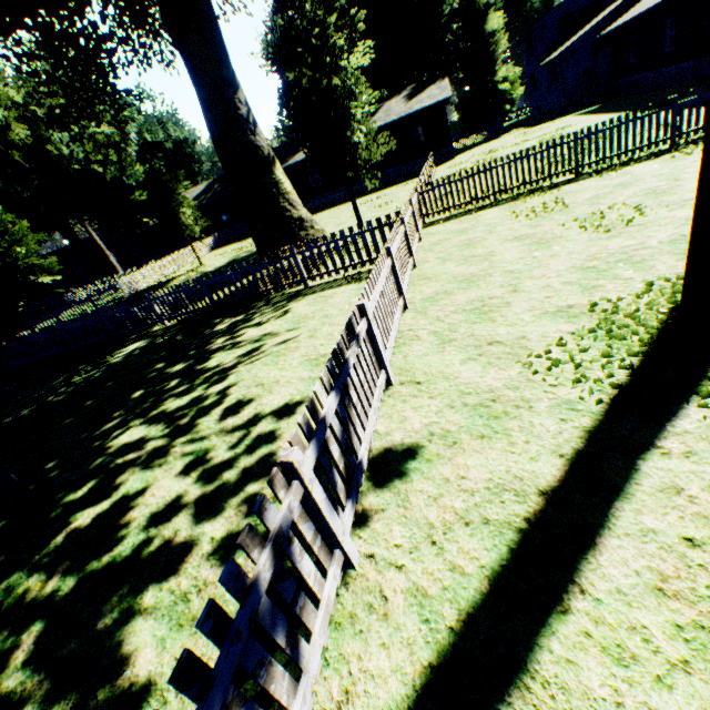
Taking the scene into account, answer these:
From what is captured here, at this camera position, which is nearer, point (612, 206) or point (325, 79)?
point (612, 206)

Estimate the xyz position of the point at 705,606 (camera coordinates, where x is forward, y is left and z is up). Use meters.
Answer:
(2.04, -2.01, -1.45)

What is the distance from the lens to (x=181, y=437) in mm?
5762

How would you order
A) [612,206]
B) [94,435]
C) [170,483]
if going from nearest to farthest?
[170,483], [94,435], [612,206]

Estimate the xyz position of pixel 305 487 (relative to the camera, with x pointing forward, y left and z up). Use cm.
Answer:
(246, 34, -92)

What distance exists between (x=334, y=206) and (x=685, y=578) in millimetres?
32707

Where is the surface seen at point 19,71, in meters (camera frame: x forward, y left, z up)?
(16.47, 15.57, 13.15)

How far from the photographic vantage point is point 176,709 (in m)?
2.51

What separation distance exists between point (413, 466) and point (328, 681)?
1.81 metres

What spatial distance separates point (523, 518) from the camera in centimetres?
281

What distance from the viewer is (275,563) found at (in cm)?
207

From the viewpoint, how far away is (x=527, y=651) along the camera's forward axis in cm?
214

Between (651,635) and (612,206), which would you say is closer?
(651,635)

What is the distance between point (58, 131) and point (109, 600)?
150ft

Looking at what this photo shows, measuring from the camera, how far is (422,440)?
390 centimetres

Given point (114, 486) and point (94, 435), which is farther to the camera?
point (94, 435)

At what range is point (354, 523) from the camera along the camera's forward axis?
330cm

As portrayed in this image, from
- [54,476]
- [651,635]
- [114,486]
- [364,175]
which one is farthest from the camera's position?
[364,175]

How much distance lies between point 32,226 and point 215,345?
149 ft

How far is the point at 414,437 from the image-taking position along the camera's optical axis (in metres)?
3.98

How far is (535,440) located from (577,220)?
690 cm

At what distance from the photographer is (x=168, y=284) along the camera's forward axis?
25.0 meters

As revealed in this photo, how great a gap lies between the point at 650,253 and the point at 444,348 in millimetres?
3722
